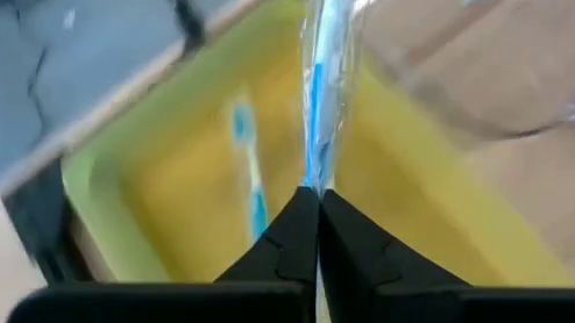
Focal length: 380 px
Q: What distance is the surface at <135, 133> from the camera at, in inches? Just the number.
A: 10.4
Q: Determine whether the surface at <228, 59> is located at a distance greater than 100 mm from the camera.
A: yes
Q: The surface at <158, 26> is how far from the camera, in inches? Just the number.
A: 51.3
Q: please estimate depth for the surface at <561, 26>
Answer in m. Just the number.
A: 0.274
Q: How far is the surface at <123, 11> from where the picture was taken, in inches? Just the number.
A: 52.6
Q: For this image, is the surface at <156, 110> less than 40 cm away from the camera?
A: yes
